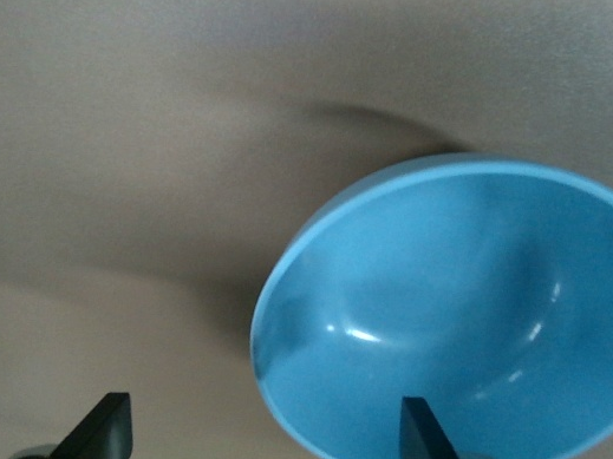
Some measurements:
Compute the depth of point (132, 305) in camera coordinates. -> 8.4 inches
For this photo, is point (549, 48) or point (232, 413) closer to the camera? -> point (549, 48)
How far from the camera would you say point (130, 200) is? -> 7.4 inches
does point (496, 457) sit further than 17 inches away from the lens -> no
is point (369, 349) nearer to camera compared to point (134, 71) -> no
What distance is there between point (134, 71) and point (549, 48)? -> 5.6 inches
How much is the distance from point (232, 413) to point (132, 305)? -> 3.3 inches
